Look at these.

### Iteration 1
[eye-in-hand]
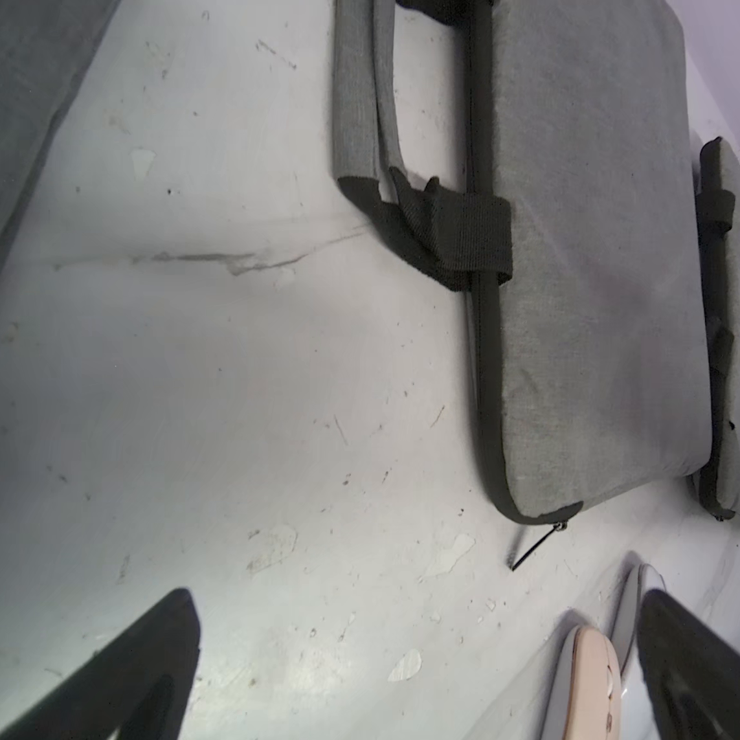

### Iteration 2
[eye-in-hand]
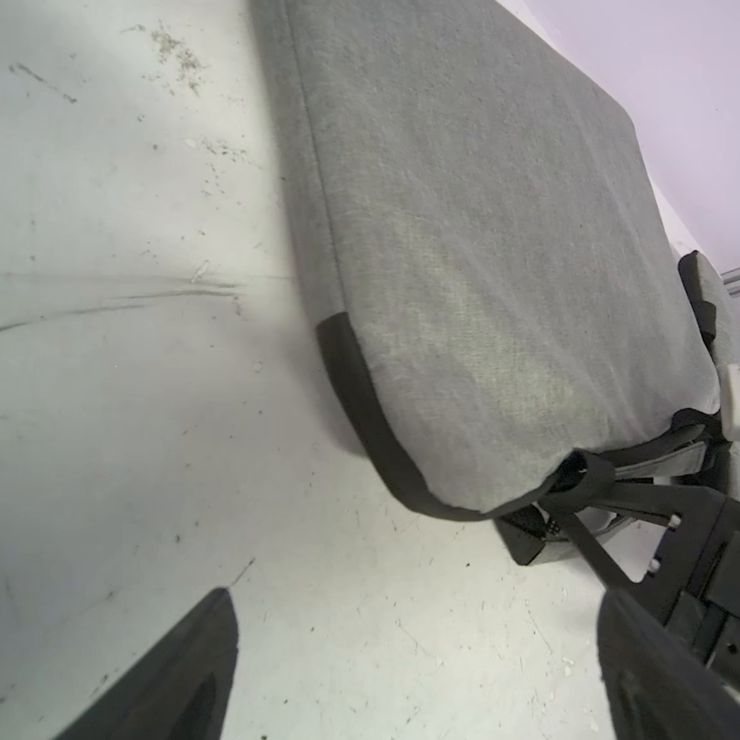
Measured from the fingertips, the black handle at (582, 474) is 0.137 m away.
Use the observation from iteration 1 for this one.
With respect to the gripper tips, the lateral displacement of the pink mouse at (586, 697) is 0.090 m right.
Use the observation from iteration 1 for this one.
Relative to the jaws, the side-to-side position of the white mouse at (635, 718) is 0.142 m right.
